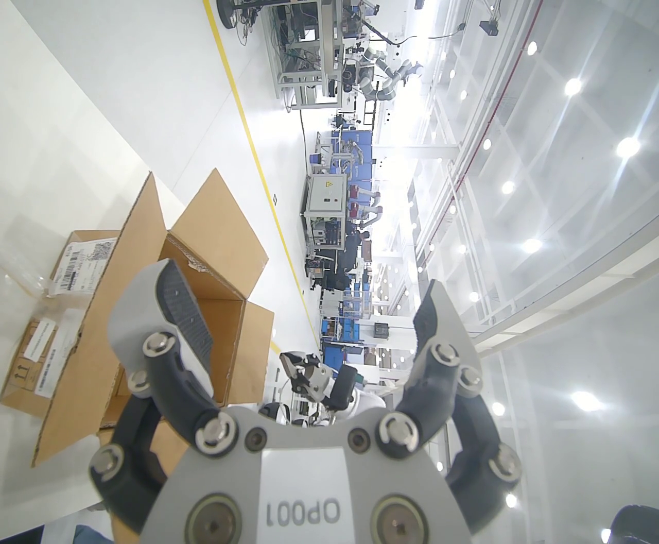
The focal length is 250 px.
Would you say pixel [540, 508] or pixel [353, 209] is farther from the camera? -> pixel [353, 209]
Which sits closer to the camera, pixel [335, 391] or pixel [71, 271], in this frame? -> pixel [71, 271]
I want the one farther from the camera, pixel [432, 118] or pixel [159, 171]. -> pixel [432, 118]
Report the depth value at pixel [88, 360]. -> 0.22 m
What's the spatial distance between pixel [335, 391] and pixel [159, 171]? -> 1.42 m
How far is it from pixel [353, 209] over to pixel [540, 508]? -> 5.77 m
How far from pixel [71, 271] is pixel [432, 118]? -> 7.80 m
